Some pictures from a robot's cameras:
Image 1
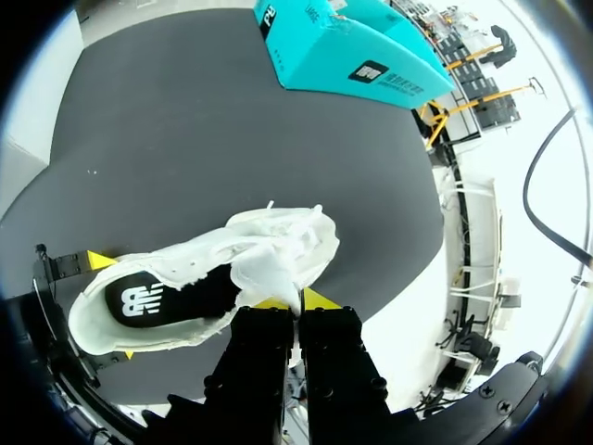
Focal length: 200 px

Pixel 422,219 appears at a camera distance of 387 mm.
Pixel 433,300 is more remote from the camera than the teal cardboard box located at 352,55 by 1571 mm.
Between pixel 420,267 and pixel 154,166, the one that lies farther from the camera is pixel 420,267.
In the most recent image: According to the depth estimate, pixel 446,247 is 1907 mm from the camera.
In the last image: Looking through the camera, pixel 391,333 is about 1426 mm away.
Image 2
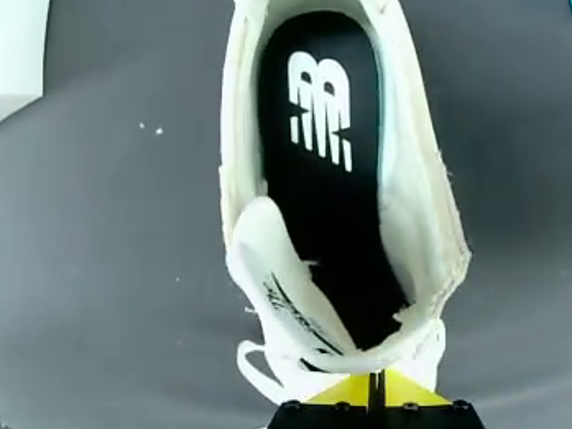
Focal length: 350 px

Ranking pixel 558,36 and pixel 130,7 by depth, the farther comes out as pixel 130,7.
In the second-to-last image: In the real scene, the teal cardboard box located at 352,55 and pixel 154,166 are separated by 293 mm, point to point.
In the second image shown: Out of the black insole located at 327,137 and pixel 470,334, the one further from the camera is pixel 470,334.
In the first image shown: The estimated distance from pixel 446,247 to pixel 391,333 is 1299 mm.
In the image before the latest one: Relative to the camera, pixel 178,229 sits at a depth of 192 mm.
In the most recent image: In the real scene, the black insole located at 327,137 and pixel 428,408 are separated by 126 mm, point to point.
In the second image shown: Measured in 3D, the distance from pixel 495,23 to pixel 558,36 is 51 mm.
